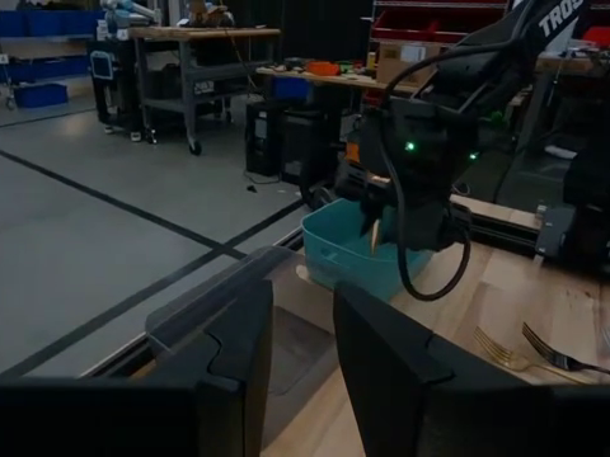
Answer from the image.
Looking through the camera, the surface at [146, 173] is about 3.17 m away.
The z-distance from the camera to the surface at [517, 71] is 0.40 m.
The scene depth at the surface at [5, 62] is 4.53 m.
In camera coordinates, the surface at [14, 174] has a depth of 2.97 m.
